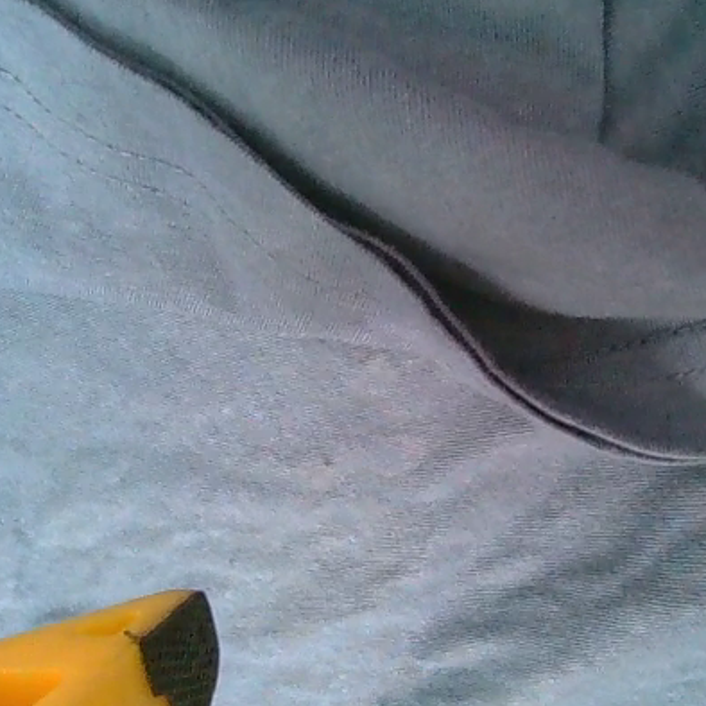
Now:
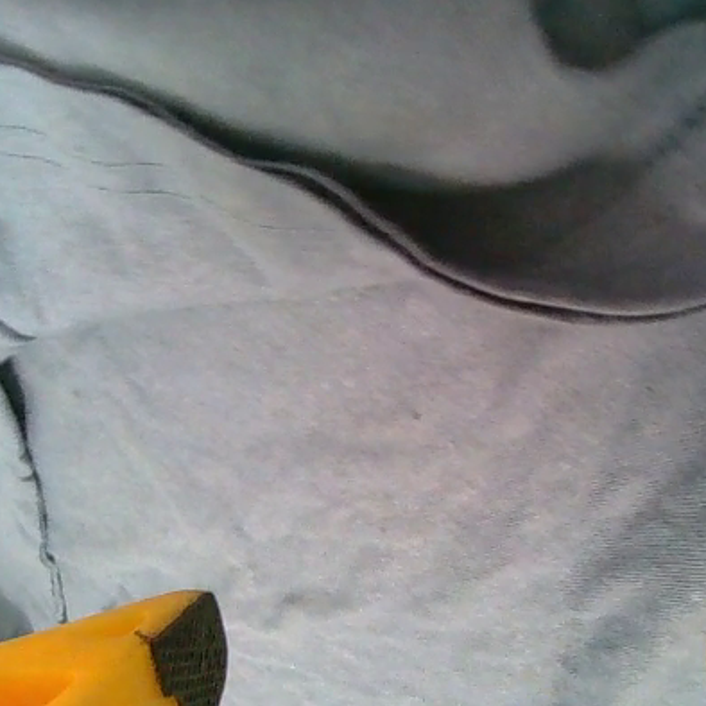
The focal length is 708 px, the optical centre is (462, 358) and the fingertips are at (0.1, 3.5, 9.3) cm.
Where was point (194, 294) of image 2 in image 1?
[134, 297]
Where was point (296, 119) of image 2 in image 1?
[421, 212]
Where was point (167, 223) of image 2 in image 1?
[142, 219]
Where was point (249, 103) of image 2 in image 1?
[374, 178]
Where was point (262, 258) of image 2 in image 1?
[249, 289]
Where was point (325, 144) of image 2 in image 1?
[427, 237]
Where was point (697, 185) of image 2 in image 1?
out of view
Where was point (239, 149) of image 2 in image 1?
[329, 210]
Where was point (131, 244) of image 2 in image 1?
[73, 223]
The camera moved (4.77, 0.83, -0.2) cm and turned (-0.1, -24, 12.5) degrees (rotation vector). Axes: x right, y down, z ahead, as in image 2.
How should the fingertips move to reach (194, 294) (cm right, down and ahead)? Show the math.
In image 1: (134, 297)
Lens distortion: small
Corrected for the turn = (134, 297) rotated by (0.1, 24, -12.5) degrees = (444, 337)
Shift in x = 444 - 194 = 250 px
Pixels from centre = 444 - 462 = -18 px
Depth = (focal length * move right - pixels from centre * move ahead) / shift = (708 * 4.77 - (-18) * (-0.2)) / 250 = (3377.16 - 3.6) / 250 = 3373.56 / 250 = 13.5 cm
Right of the camera = (x - centre x) * depth / focal length = (194 - 462) * 13.5 / 708 = -5.1 cm
Down from the camera = (y - centre y) * depth / focal length = (294 - 358) * 13.5 / 708 = -1.2 cm
Offset = (right, down, depth) - fingertips = (-5.1, -1.2, 13.5) - (0.1, 3.5, 9.3) = (-5.2, -4.7, 4.2) cm
Between the fingers? no
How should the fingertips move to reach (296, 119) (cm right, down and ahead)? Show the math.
In image 1: (421, 212)
Lens distortion: small
Corrected for the turn = (421, 212) rotated by (0.1, 24, -12.5) degrees = (693, 182)
Shift in x = 693 - 296 = 397 px
Pixels from centre = 693 - 462 = 231 px
Depth = (focal length * move right - pixels from centre * move ahead) / shift = (708 * 4.77 - 231 * (-0.2)) / 397 = (3377.16 - (-46.2)) / 397 = 3423.36 / 397 = 8.6 cm
Right of the camera = (x - centre x) * depth / focal length = (296 - 462) * 8.6 / 708 = -2.0 cm
Down from the camera = (y - centre y) * depth / focal length = (119 - 358) * 8.6 / 708 = -2.9 cm
Offset = (right, down, depth) - fingertips = (-2.0, -2.9, 8.6) - (0.1, 3.5, 9.3) = (-2.1, -6.4, -0.7) cm
Between the fingers? no
